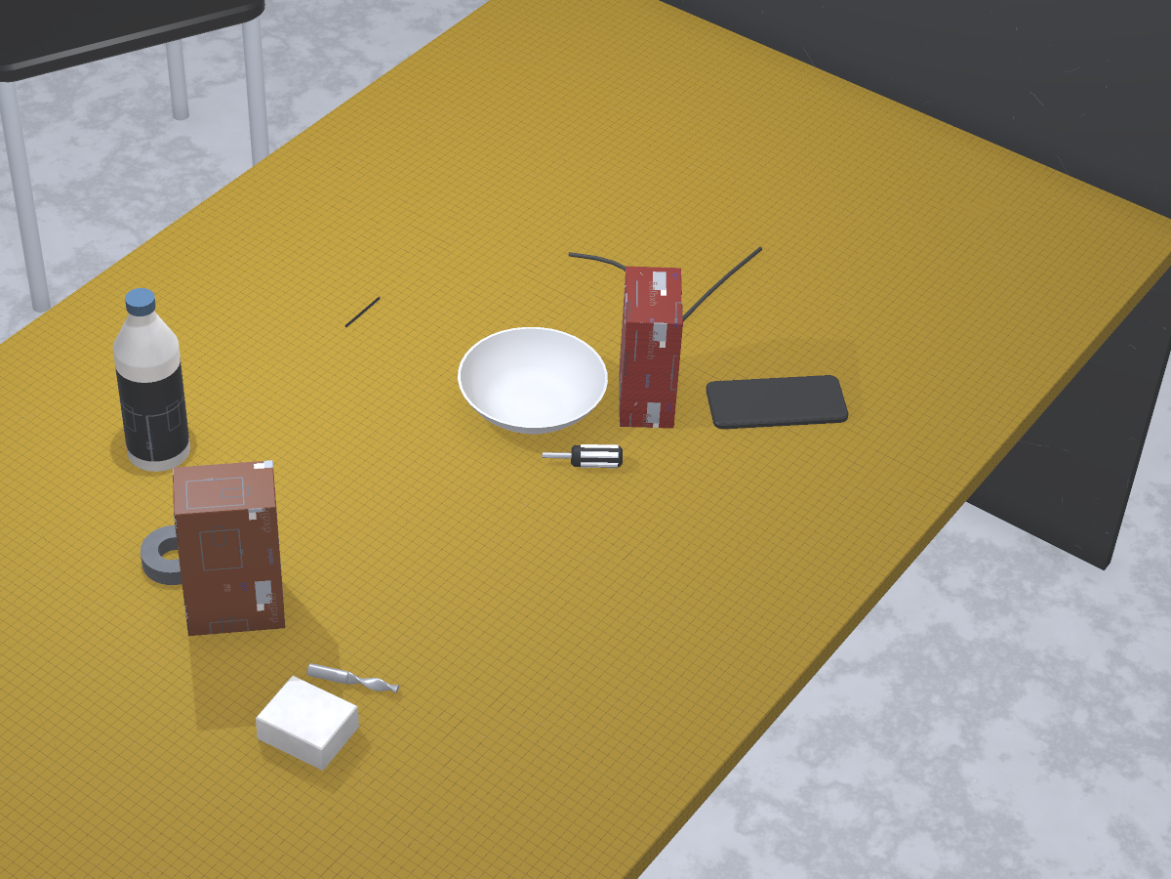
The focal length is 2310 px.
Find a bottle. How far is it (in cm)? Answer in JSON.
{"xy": [150, 387], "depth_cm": 240.6}
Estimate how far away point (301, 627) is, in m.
2.337
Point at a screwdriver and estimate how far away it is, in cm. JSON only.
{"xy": [591, 456], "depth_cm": 250.3}
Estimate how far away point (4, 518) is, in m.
2.432
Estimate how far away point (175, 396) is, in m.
2.435
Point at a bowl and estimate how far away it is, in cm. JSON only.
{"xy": [532, 379], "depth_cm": 261.4}
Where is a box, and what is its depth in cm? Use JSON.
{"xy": [228, 547], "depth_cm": 224.3}
